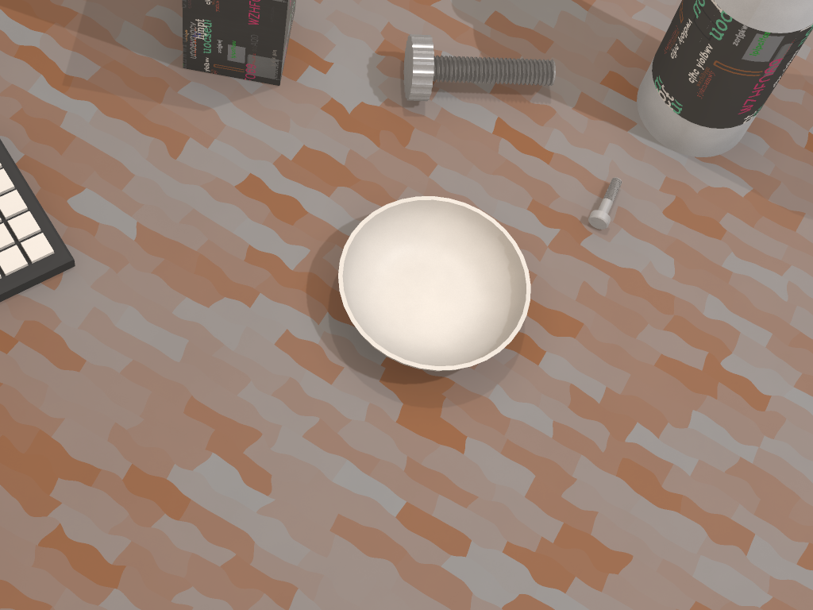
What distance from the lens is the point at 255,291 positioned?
0.958 m

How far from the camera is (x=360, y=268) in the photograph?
962 millimetres

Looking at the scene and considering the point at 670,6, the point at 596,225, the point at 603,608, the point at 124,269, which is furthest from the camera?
the point at 670,6

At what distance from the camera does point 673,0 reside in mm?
1121

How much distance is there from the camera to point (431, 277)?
0.977m

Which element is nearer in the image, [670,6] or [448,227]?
[448,227]

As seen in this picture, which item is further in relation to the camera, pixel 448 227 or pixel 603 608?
pixel 448 227

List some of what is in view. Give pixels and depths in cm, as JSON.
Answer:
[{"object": "bolt", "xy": [466, 69], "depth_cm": 102.5}]

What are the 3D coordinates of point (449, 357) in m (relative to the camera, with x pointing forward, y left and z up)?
(0.943, -0.029, -0.036)

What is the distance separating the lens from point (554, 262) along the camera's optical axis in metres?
1.000

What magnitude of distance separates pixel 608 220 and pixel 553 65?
0.410 feet

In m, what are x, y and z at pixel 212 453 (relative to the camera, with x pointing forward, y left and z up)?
(0.904, 0.126, -0.096)

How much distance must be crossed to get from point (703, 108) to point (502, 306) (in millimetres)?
208

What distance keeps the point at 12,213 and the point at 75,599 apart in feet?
0.867

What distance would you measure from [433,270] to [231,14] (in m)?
0.225

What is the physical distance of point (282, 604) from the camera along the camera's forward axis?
867mm

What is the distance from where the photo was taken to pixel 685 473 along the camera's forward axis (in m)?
0.943

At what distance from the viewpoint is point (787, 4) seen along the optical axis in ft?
2.928
